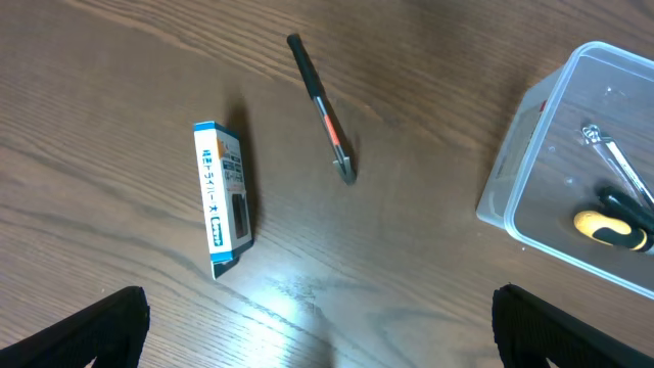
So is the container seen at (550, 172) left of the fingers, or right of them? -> Right
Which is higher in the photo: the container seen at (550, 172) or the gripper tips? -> The container seen at (550, 172)
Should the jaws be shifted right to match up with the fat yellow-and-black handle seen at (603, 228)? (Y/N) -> Y
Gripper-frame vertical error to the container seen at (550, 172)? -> Down 3.2 inches
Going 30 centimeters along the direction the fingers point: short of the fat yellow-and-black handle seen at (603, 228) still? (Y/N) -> N
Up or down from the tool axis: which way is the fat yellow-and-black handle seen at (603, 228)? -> Down
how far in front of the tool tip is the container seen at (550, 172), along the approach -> 10.8 inches
